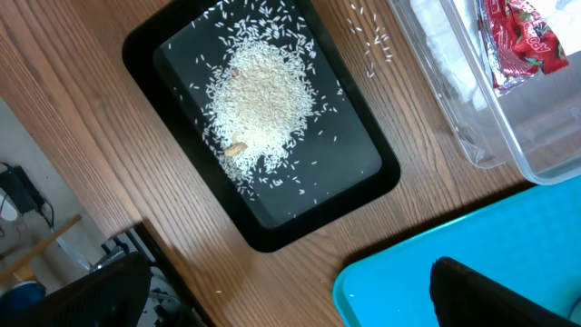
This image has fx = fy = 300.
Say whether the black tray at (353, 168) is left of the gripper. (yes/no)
No.
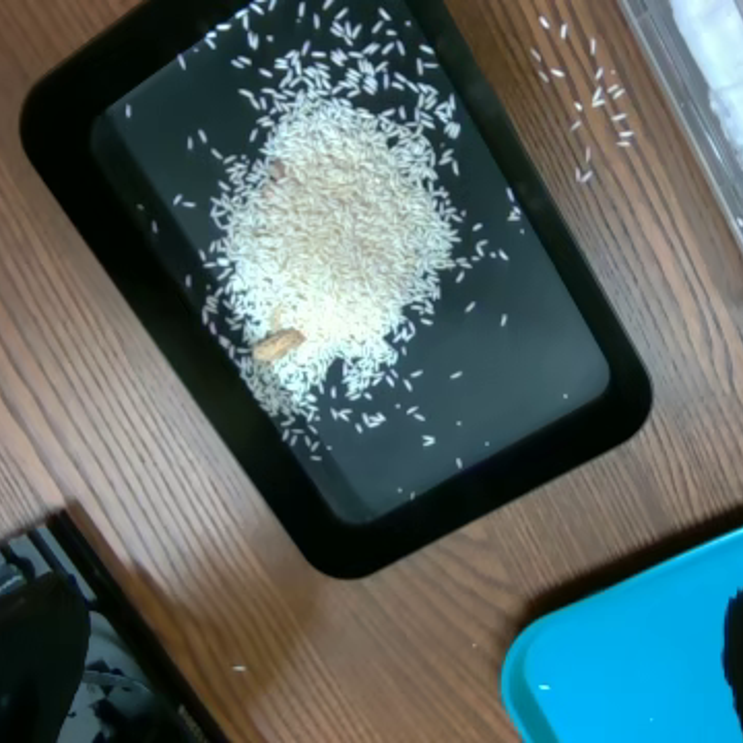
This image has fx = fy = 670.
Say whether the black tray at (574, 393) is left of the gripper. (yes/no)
No.
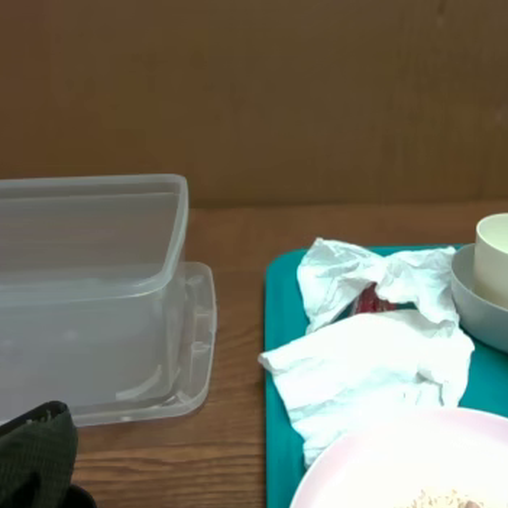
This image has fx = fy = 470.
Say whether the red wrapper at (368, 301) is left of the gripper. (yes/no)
No.
